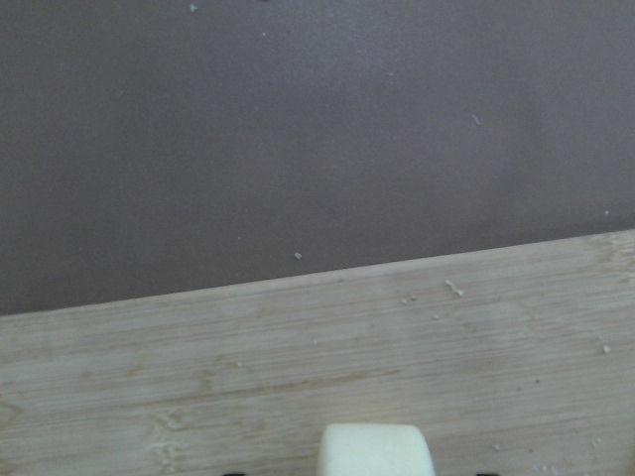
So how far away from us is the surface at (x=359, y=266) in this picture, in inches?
About 7 inches from the camera.
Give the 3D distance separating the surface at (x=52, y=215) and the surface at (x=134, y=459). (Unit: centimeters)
approx 11 centimeters
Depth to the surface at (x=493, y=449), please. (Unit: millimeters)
164 millimeters from the camera.
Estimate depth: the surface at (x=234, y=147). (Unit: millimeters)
Estimated at 196 millimeters.
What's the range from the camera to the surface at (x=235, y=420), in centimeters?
About 17 centimeters.
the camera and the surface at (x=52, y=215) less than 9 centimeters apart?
nope
